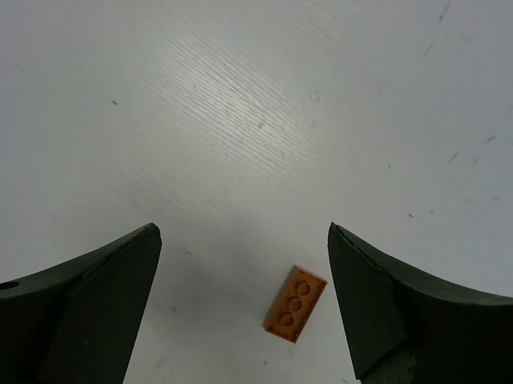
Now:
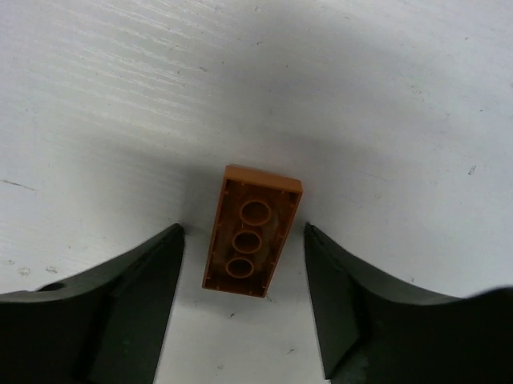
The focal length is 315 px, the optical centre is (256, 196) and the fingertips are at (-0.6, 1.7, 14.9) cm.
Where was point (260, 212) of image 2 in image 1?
[305, 288]
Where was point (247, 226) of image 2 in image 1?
[297, 296]
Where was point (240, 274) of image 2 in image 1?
[287, 324]
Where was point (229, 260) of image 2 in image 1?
[284, 314]
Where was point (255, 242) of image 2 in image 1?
[299, 305]
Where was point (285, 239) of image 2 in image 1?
[315, 306]
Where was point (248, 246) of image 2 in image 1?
[295, 307]
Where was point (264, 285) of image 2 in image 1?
[298, 334]
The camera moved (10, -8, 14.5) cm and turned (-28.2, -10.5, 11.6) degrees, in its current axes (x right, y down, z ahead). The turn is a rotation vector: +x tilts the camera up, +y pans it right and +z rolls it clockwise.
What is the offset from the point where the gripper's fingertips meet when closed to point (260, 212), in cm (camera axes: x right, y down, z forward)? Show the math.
Match in image 1: (305, 288)
Lens distortion: small
Without the rotation = (305, 288) rotated by (28.2, 10.5, -11.6) degrees = (369, 112)
Parallax in x = 369 - 260 = 109 px
Pixels from centre = 369 - 256 = 113 px
Depth = (focal length · move right - pixels from centre · move ahead) / parallax = (315 · 10 - 113 · 14.5) / 109 = (3150 - 1638.5) / 109 = 1511.5 / 109 = 13.9 cm
Right of the camera = (x - centre x) · depth / focal length = (260 - 256) · 13.9 / 315 = 0.2 cm
Down from the camera = (y - centre y) · depth / focal length = (212 - 196) · 13.9 / 315 = 0.7 cm
Offset = (right, down, depth) - fingertips = (0.2, 0.7, 13.9) - (-0.6, 1.7, 14.9) = (0.8, -1.0, -1.0) cm
Would the fingertips close on that exact spot? maybe
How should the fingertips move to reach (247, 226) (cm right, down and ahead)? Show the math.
Match in image 1: (297, 296)
Lens distortion: small
Without the rotation = (297, 296) rotated by (28.2, 10.5, -11.6) degrees = (361, 122)
Parallax in x = 361 - 247 = 114 px
Pixels from centre = 361 - 256 = 105 px
Depth = (focal length · move right - pixels from centre · move ahead) / parallax = (315 · 10 - 105 · 14.5) / 114 = (3150 - 1522.5) / 114 = 1627.5 / 114 = 14.3 cm
Right of the camera = (x - centre x) · depth / focal length = (247 - 256) · 14.3 / 315 = -0.4 cm
Down from the camera = (y - centre y) · depth / focal length = (226 - 196) · 14.3 / 315 = 1.4 cm
Offset = (right, down, depth) - fingertips = (-0.4, 1.4, 14.3) - (-0.6, 1.7, 14.9) = (0.2, -0.3, -0.6) cm
Would the fingertips close on that exact spot? yes
